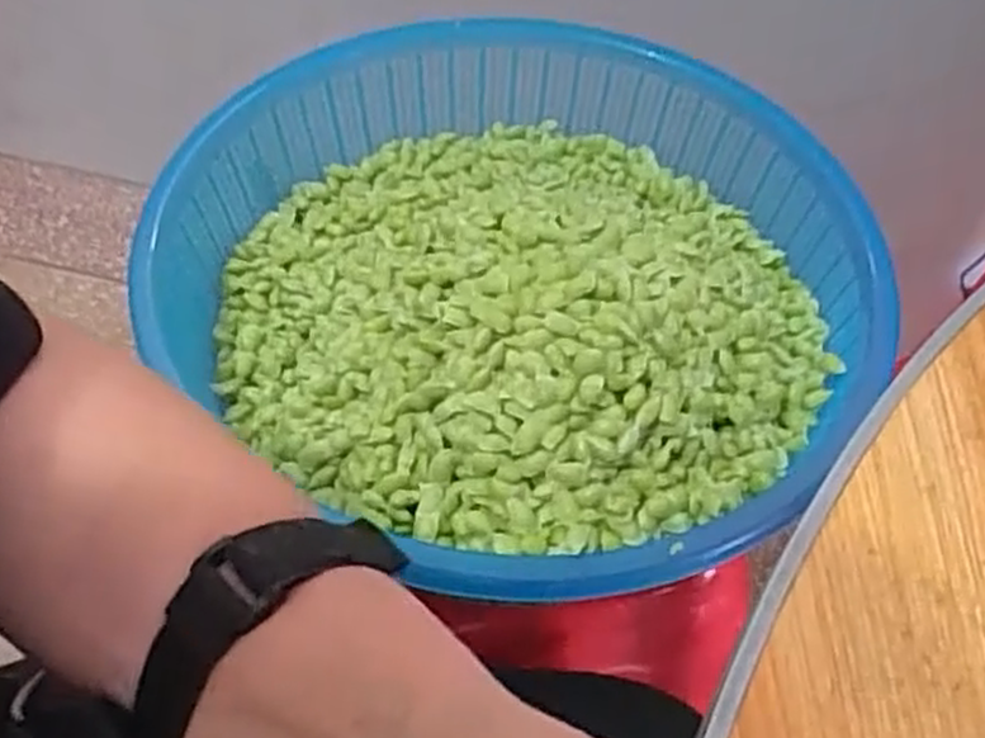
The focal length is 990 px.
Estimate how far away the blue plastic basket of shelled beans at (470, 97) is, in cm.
58.4
